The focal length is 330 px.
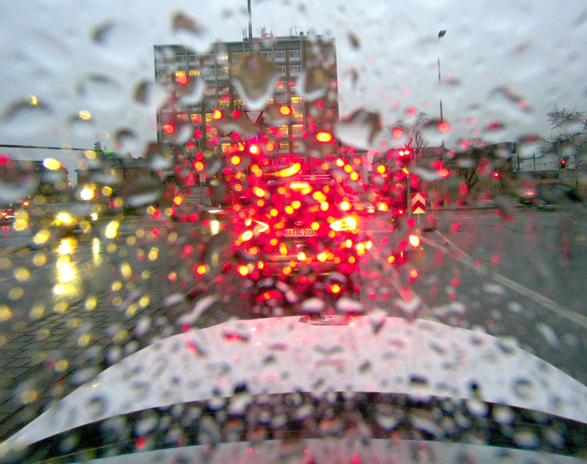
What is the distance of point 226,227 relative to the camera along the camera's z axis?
1300 cm

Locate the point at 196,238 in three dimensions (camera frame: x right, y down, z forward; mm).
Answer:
(-3430, 182, 12523)

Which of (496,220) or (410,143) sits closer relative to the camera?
(496,220)

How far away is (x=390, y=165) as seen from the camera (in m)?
12.2

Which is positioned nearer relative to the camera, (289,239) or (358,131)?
(289,239)

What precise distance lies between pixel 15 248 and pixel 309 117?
11.6 m

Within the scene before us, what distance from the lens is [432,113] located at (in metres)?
14.0

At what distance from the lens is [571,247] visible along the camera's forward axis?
7528 millimetres

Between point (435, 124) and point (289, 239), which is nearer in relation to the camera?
point (289, 239)

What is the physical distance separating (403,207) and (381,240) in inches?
57.5

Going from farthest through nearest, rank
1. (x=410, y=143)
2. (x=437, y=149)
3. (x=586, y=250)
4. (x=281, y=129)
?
1. (x=410, y=143)
2. (x=281, y=129)
3. (x=437, y=149)
4. (x=586, y=250)

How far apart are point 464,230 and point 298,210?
9.00 meters

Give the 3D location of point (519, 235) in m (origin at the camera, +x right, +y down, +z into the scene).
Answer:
(6.80, 0.13, 9.56)

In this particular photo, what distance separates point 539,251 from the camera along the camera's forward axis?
7.45 m

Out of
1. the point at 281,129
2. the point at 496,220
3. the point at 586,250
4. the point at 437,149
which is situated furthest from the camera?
the point at 496,220

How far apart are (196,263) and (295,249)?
2908 mm

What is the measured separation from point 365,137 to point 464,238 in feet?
21.1

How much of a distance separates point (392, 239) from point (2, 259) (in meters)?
12.5

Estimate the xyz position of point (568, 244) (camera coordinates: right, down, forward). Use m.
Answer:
(7.11, 0.33, 8.12)

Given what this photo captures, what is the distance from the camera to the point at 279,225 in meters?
4.90

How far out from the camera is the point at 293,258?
486 cm

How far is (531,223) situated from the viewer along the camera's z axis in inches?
480

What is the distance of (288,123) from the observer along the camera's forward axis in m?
12.6
